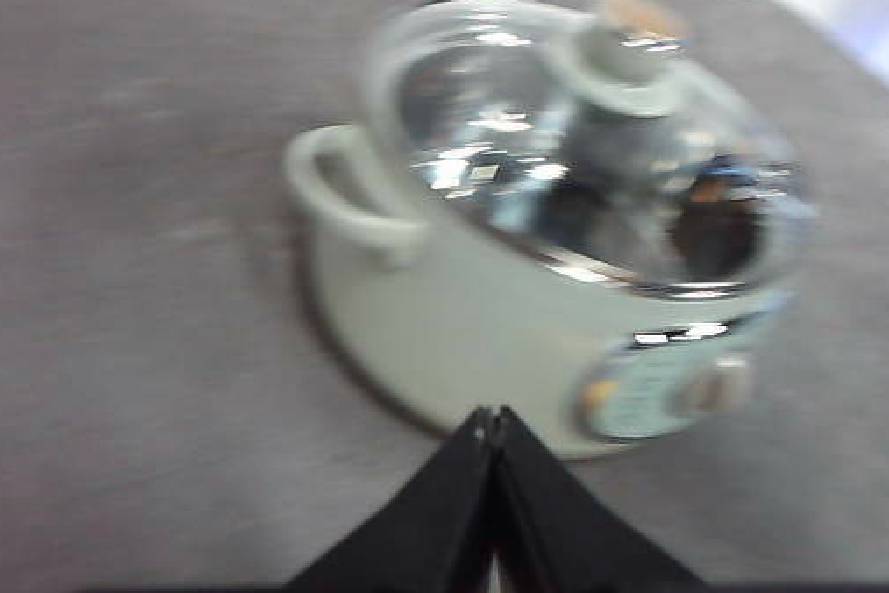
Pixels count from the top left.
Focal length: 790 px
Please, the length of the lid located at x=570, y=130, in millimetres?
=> About 233 millimetres.
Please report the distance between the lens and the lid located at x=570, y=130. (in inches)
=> About 16.2 inches.
